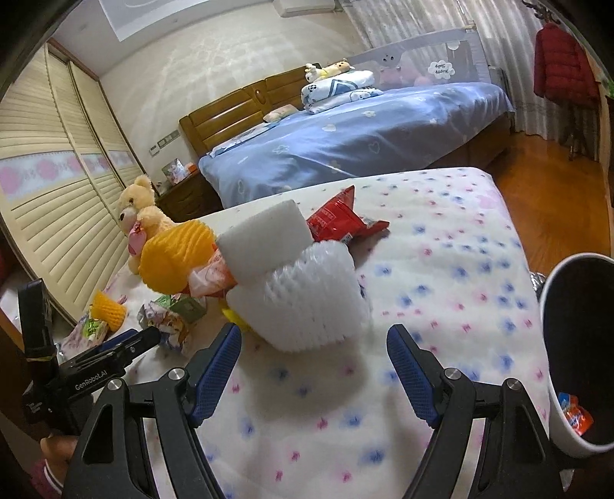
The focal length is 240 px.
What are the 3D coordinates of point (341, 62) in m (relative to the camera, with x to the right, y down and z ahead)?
(0.239, -1.605, 1.351)

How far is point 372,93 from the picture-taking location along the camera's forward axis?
54.85 inches

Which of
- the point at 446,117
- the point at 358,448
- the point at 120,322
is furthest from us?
the point at 446,117

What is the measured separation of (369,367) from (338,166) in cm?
52.5

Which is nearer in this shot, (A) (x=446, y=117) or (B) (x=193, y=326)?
(B) (x=193, y=326)

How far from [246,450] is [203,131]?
2495mm

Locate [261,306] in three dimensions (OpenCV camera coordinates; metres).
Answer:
(-0.029, 0.024, 0.134)

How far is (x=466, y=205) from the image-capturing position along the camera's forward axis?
214 millimetres

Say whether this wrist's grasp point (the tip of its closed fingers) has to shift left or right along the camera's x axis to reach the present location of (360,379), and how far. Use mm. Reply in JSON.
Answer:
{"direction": "right", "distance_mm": 31}

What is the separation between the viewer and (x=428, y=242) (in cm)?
20.2

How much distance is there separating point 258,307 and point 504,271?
0.189 metres

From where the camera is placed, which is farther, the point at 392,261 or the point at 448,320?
the point at 392,261

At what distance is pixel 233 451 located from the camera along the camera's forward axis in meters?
0.125

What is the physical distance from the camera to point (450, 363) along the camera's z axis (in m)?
0.122

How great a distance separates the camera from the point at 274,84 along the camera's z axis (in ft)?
6.445

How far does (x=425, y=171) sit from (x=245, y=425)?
36.6cm

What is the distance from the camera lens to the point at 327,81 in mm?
1362

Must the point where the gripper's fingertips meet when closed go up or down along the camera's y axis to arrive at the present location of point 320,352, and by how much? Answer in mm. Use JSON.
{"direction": "down", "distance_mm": 29}

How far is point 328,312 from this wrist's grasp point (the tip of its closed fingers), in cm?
1.3

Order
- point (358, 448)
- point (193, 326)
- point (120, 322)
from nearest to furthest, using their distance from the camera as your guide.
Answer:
point (358, 448)
point (193, 326)
point (120, 322)

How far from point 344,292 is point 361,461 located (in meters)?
0.104

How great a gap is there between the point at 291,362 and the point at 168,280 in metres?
0.124

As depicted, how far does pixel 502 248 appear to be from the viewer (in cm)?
15.9

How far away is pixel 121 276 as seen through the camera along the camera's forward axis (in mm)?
538

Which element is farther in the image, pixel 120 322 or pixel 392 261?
pixel 120 322

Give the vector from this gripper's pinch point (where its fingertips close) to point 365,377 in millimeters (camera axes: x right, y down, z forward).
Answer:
(35, 38, 12)

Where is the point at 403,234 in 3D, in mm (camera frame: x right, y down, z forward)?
(92, -31, 224)
